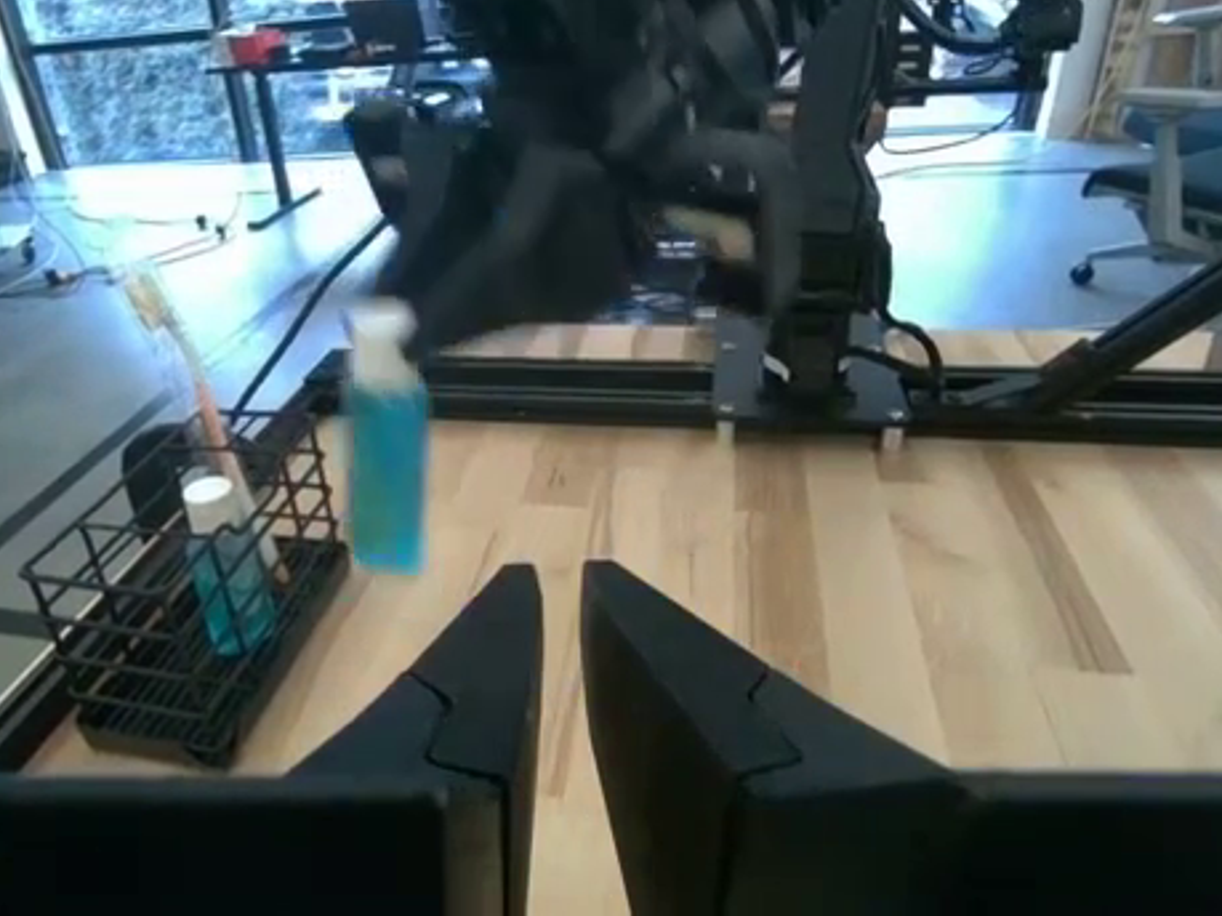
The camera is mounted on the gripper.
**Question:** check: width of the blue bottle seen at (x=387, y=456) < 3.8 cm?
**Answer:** Yes.

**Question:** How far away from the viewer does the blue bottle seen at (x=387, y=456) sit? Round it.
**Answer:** 28 cm.

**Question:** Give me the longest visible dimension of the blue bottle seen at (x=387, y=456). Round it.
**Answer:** 9 cm.

